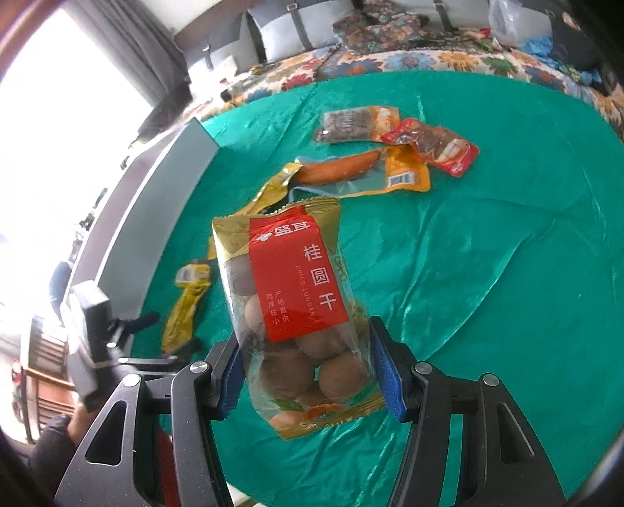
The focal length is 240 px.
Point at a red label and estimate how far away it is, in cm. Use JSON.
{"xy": [291, 268], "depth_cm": 9.3}
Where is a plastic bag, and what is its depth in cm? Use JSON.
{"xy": [300, 323], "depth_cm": 8.7}
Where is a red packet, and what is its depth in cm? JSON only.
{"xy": [440, 146], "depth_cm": 23.4}
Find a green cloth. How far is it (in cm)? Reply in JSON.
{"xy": [497, 270], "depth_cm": 16.5}
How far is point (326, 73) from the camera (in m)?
0.643
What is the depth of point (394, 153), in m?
0.259
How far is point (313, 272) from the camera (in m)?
0.093
